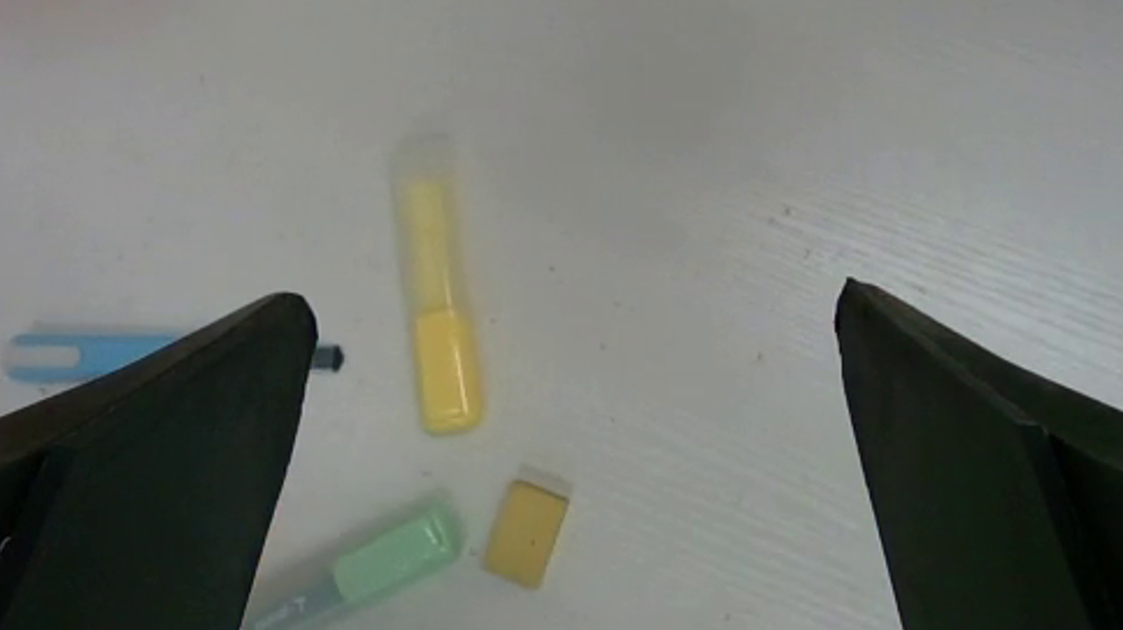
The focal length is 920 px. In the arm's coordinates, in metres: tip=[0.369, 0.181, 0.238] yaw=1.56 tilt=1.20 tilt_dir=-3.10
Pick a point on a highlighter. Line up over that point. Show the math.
Highlighter: pixel (433, 312)
Going straight down, the gripper lands at: (661, 416)
Offset right in the image ≈ -0.089 m
Offset up in the image ≈ 0.041 m
Image right, in the arm's axes = (cos(yaw), sin(yaw)) = (cos(1.56), sin(1.56)) = (0.011, 1.000)
Image up, in the arm's axes = (-sin(yaw), cos(yaw)) = (-1.000, 0.011)
Move = offset right × image right + offset up × image up = -0.089 × (0.011, 1.000) + 0.041 × (-1.000, 0.011) = (-0.042, -0.089) m
Goal = tip + move = (0.369, 0.181) + (-0.042, -0.089) = (0.327, 0.092) m
Distance to move = √((-0.042)² + (-0.089)²) = 0.098 m
Lined up before moving (within 0.02 m)? 0.098 ≥ 0.02, so no
